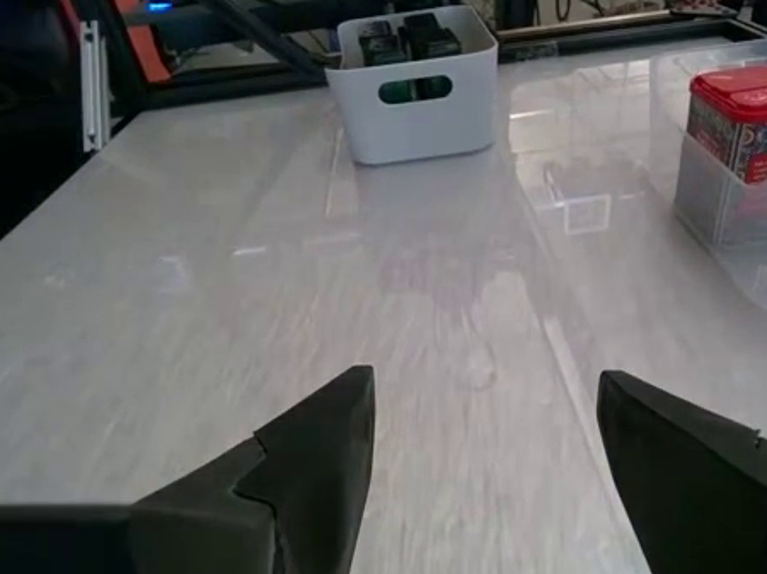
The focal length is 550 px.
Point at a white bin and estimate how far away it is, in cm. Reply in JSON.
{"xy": [403, 132], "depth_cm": 45.4}
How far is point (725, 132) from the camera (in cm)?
30.2
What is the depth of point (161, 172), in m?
0.503
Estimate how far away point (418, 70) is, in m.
0.423
